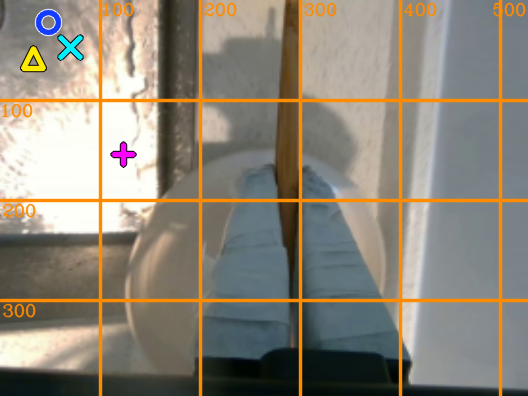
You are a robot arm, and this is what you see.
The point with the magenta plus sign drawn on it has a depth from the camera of 0.445 m.
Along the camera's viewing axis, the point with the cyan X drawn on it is 0.419 m out.
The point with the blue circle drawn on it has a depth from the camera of 0.412 m.
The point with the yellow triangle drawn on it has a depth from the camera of 0.409 m.
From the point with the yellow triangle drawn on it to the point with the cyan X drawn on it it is 0.046 m.
